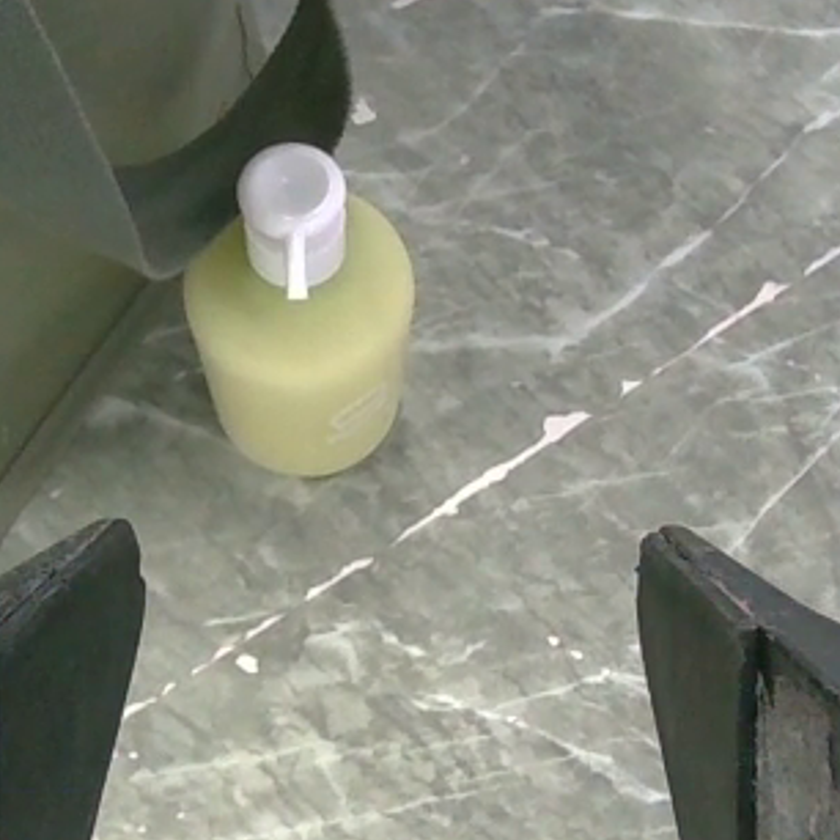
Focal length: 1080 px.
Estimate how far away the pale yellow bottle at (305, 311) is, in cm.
35.0
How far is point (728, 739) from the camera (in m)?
0.110
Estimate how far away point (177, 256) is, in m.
0.313
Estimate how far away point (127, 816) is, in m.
0.400
